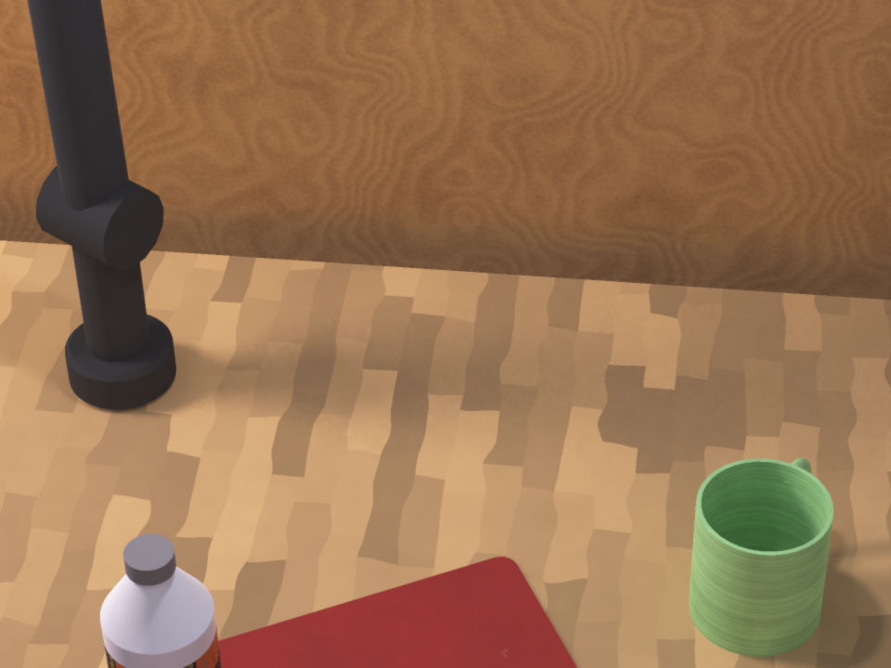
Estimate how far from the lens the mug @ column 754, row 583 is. That's 4.9 ft.
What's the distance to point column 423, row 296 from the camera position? 6.0 ft from the camera.
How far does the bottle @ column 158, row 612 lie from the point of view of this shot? Approximately 4.6 ft.
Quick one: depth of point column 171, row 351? Maybe 5.7 ft.
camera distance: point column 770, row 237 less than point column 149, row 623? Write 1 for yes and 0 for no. 0
